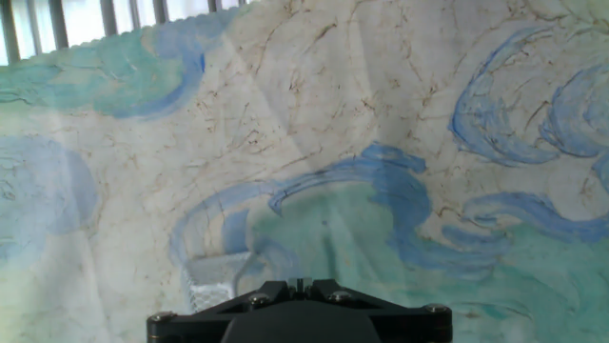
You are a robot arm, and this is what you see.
Are the camera and the spot at pixel (225, 53) less than 50 centimetres apart? Return a boolean. -> True
Determine the distance from the spot at pixel (224, 179) to the spot at pixel (483, 247). In centimetres, please. -> 18.3
Is the spot at pixel (344, 61) more distant from the camera than 10 centimetres? Return a boolean. -> True
